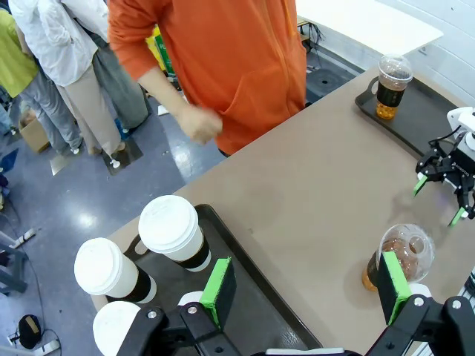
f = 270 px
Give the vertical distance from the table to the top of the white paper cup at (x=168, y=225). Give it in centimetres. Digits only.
17.3
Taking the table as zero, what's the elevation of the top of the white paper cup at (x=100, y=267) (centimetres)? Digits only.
17.0
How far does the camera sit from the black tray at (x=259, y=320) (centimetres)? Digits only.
43.4
